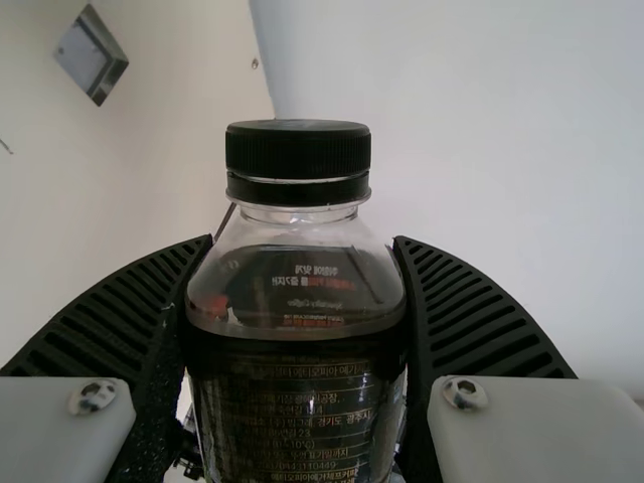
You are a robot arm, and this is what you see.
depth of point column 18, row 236 0.304 m
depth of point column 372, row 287 0.094 m
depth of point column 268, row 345 0.083 m
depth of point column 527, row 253 0.780 m
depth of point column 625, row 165 0.570 m
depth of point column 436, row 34 0.497 m
